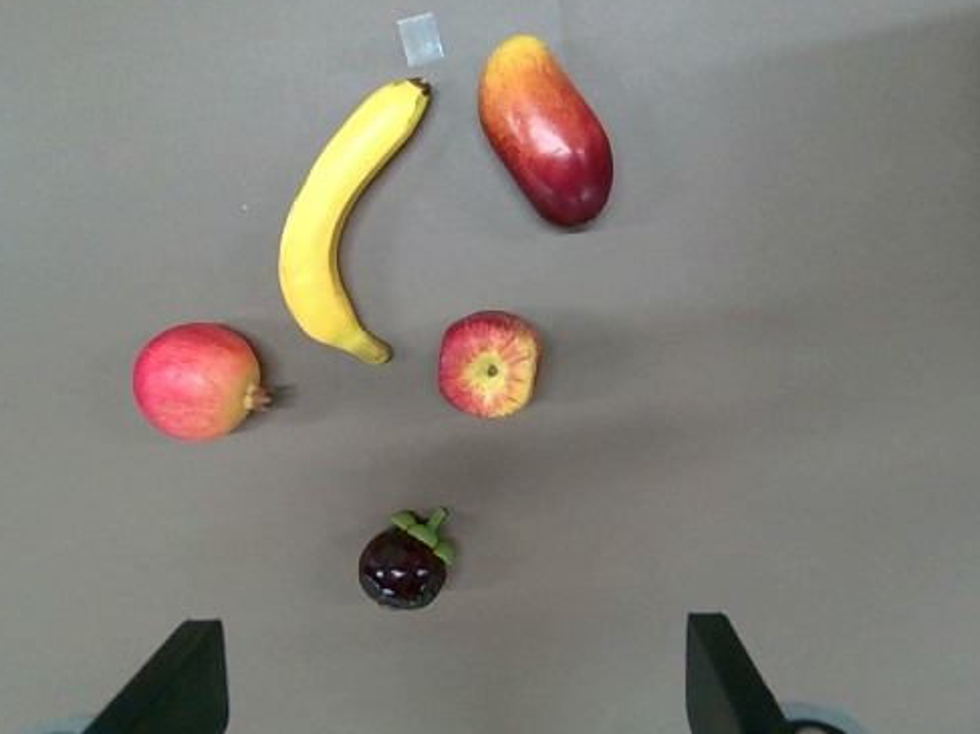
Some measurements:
Q: How far are the gripper fingertips from the banana? Give it in centimeters. Answer in JSON.
A: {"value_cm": 38.6}
Q: Should the end effector go left or right so it's aligned with the small white tag? Answer in JSON.
A: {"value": "left"}
Q: What forward advance puts the fingertips level with the small white tag? Give it in centimeters. Answer in JSON.
A: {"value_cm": 36.5}
Q: Sighting down the gripper, is the apple within 3 centimetres of that line? Answer in JSON.
A: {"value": true}
Q: What is the remaining forward travel for the fingers to reach the apple? Give it in centimeters. Answer in JSON.
A: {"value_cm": 32.9}
